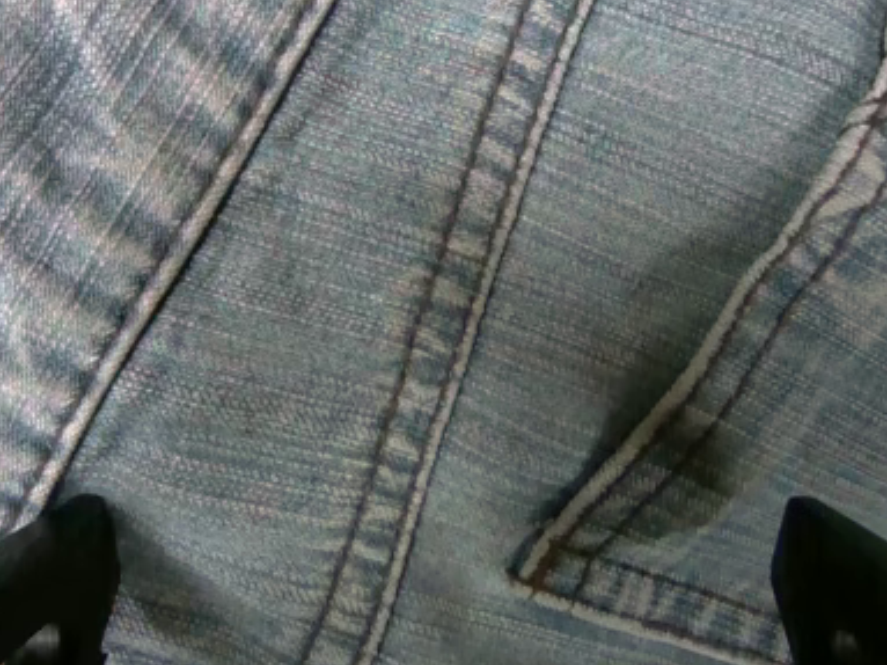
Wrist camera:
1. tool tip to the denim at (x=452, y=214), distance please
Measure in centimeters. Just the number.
5.2
